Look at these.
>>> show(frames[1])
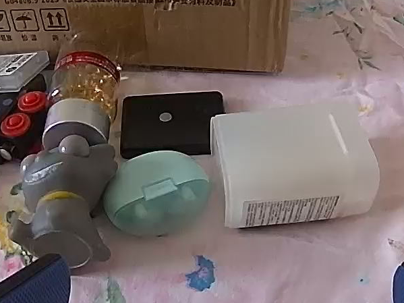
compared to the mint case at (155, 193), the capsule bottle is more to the left in this shot.
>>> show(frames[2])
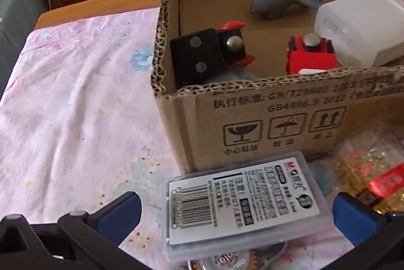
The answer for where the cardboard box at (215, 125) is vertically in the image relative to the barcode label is up.
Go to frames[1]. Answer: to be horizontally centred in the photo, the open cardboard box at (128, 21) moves right.
